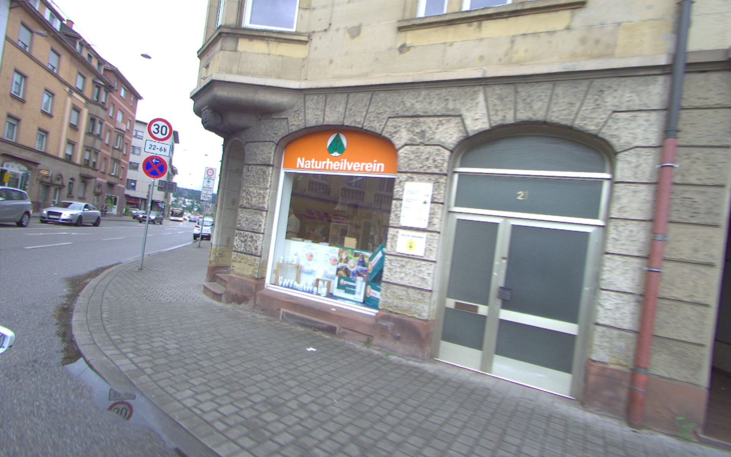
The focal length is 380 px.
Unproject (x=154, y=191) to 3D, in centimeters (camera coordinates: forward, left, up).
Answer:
(7639, 4333, 926)

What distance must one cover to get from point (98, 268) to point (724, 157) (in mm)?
11931

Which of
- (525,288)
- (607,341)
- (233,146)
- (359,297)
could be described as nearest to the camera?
(607,341)

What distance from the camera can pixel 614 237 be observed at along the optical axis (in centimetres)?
416

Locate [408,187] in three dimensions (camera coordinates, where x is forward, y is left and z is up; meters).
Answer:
(5.31, -0.59, 0.69)

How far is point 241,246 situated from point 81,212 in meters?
22.2

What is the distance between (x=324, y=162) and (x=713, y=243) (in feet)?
16.5

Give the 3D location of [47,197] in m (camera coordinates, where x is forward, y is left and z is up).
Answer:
(34.91, 29.71, 3.70)

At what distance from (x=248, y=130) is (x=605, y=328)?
20.3 feet

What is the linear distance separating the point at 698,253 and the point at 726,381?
4.08 metres

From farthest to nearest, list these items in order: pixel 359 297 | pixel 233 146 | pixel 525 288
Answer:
pixel 233 146 → pixel 359 297 → pixel 525 288

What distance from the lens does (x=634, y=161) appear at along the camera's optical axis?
4.11m

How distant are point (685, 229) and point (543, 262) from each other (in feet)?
4.67

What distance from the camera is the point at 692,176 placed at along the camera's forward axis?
387cm

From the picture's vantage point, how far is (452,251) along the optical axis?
530 centimetres

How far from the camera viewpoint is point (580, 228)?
4601mm

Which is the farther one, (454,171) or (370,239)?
(370,239)

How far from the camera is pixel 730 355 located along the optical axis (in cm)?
634

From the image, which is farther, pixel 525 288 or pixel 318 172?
pixel 318 172

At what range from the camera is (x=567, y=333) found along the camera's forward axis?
4590mm

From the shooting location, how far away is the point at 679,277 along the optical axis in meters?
3.85

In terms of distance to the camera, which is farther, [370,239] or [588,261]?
[370,239]

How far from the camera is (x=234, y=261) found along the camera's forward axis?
6772 mm
